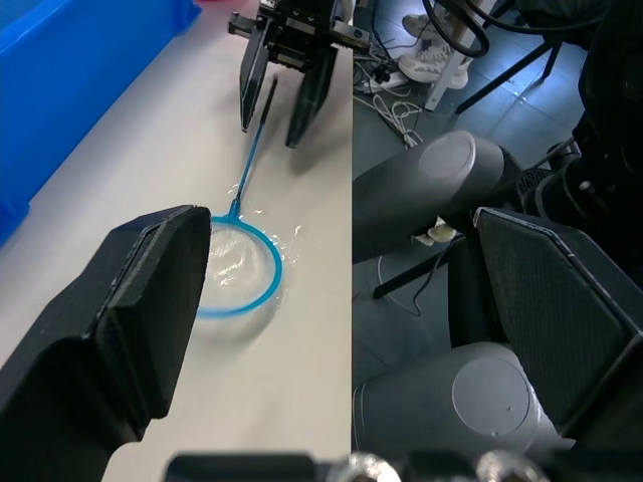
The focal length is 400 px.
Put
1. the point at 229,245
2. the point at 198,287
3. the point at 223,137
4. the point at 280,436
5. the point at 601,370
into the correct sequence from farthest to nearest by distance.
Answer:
the point at 223,137
the point at 229,245
the point at 280,436
the point at 198,287
the point at 601,370

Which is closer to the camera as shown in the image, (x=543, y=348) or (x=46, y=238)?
(x=543, y=348)

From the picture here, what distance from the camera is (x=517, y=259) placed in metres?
0.08

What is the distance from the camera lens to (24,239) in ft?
0.63

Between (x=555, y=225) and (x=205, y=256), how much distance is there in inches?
3.04

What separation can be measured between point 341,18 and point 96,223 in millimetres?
191

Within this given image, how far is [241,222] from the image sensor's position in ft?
0.72

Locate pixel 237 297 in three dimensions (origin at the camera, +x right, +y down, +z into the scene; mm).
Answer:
(-40, 29, 197)

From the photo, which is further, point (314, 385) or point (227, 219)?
point (227, 219)

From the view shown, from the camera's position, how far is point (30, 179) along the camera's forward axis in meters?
0.20

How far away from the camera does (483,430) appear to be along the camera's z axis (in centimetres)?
30.8

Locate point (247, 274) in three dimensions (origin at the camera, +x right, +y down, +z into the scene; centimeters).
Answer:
(-3.6, 1.8, 20.4)

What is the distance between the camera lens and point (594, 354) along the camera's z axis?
6.1 centimetres

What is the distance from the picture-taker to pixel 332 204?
24.4 cm

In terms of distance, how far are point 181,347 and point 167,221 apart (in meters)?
0.03

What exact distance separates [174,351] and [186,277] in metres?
0.01

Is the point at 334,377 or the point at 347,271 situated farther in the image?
the point at 347,271

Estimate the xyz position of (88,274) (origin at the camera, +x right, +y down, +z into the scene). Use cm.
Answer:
(-3.6, 0.5, 6.2)

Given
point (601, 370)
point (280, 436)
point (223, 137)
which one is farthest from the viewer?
point (223, 137)

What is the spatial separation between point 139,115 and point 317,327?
177 millimetres

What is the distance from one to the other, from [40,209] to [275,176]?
127 millimetres

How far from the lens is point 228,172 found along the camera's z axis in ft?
0.78

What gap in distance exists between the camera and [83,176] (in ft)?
0.71
